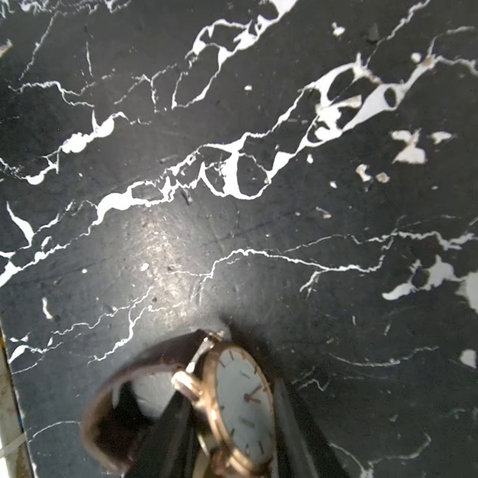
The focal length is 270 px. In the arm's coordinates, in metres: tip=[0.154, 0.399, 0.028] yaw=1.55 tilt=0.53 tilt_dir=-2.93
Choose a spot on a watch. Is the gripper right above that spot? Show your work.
Watch: at (217, 375)
Going straight down, the gripper lands at: (252, 396)
Offset right in the picture ≈ -0.009 m
Offset up in the picture ≈ 0.011 m
Picture right, in the arm's axes = (cos(yaw), sin(yaw)) = (cos(1.55), sin(1.55)) = (0.021, 1.000)
Picture up, in the arm's axes = (-sin(yaw), cos(yaw)) = (-1.000, 0.021)
Move = offset right × picture right + offset up × picture up = -0.009 × (0.021, 1.000) + 0.011 × (-1.000, 0.021) = (-0.011, -0.009) m
Goal = tip + move = (0.154, 0.399) + (-0.011, -0.009) = (0.143, 0.390) m
Distance to move = √((-0.011)² + (-0.009)²) = 0.014 m
Lined up (within 0.02 m)? 0.014 < 0.02, so yes
